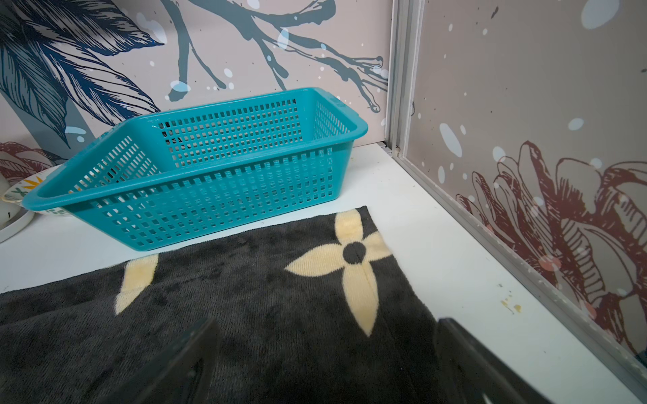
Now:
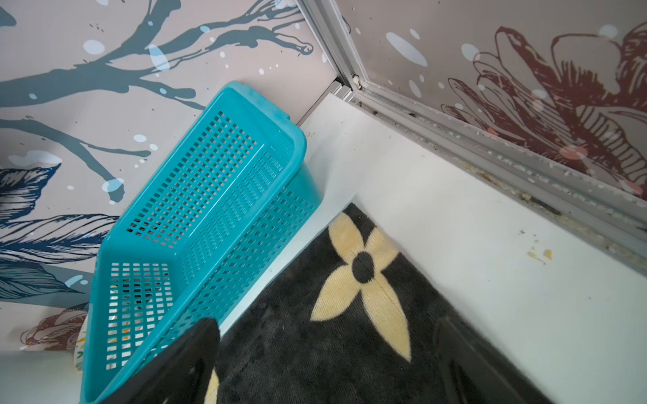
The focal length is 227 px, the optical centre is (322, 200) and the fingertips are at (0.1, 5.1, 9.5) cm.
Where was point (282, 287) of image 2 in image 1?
[270, 235]
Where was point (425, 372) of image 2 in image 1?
[380, 349]
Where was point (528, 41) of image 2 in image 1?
[542, 157]
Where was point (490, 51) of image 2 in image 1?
[513, 156]
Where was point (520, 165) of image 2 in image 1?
[506, 259]
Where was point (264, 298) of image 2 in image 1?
[247, 236]
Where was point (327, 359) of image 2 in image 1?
[284, 305]
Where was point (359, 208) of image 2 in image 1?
[369, 213]
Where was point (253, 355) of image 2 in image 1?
[206, 274]
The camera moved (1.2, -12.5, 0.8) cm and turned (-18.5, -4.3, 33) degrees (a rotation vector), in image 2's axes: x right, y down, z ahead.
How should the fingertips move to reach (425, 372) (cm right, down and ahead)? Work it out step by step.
In image 1: (380, 349)
Lens distortion: small
Corrected for the turn = (380, 349) rotated by (18.5, 4.3, -33) degrees = (437, 213)
Parallax in y = 213 - 372 = -159 px
Pixels from centre = 213 - 200 = 13 px
Depth = (focal length * move down - pixels from centre * move ahead) / parallax = (227 * (-12.5) - 13 * 0.8) / (-159) = (-2837.5 - 10.4) / (-159) = -2847.9 / (-159) = 17.9 cm
Right of the camera ~ 8.2 cm
Down from the camera ~ 12.7 cm
Offset = (right, down, depth) - fingertips = (8.2, 12.7, 17.9) - (0.1, 5.1, 9.5) = (8.1, 7.6, 8.4) cm
Would the fingertips close on that exact spot? no
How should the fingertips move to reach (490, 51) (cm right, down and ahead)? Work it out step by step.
In image 1: (513, 156)
Lens distortion: small
Corrected for the turn = (513, 156) rotated by (18.5, 4.3, -33) degrees = (495, -73)
Parallax in y = -73 - 51 = -124 px
Pixels from centre = -73 - 200 = -273 px
Depth = (focal length * move down - pixels from centre * move ahead) / parallax = (227 * (-12.5) - (-273) * 0.8) / (-124) = (-2837.5 - (-218.4)) / (-124) = -2619.1 / (-124) = 21.1 cm
Right of the camera ~ 15.7 cm
Down from the camera ~ -13.0 cm
Offset = (right, down, depth) - fingertips = (15.7, -13.0, 21.1) - (0.1, 5.1, 9.5) = (15.6, -18.1, 11.6) cm
Would the fingertips close on that exact spot? no
